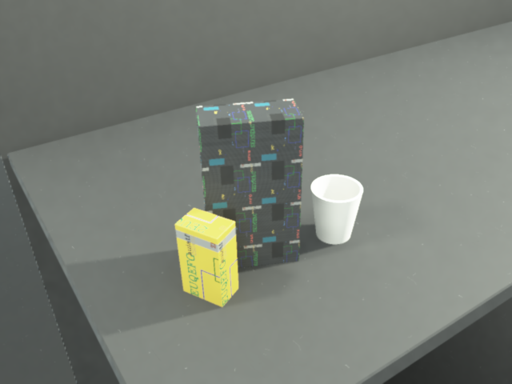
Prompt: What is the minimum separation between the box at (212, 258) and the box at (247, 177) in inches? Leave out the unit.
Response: 0.4

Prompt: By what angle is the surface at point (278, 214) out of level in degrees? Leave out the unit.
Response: 90

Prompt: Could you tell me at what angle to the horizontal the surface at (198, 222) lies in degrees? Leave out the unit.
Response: 0

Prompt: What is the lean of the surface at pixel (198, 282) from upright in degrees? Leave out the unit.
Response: 0

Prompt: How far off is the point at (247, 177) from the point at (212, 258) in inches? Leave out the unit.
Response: 4.0

